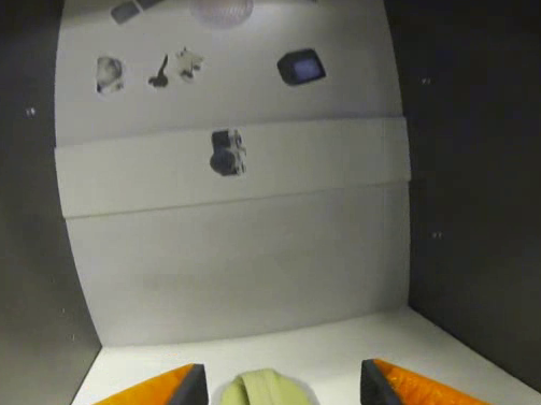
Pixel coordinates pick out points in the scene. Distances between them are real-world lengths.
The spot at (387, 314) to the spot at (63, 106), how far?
424mm
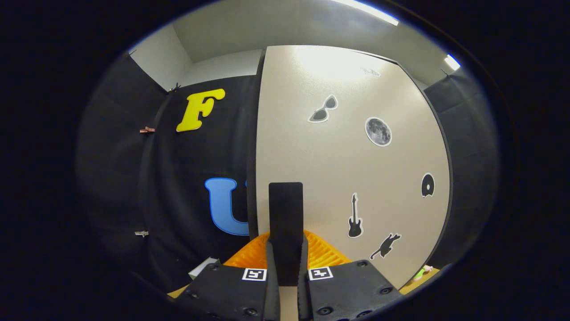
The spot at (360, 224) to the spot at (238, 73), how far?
1183mm
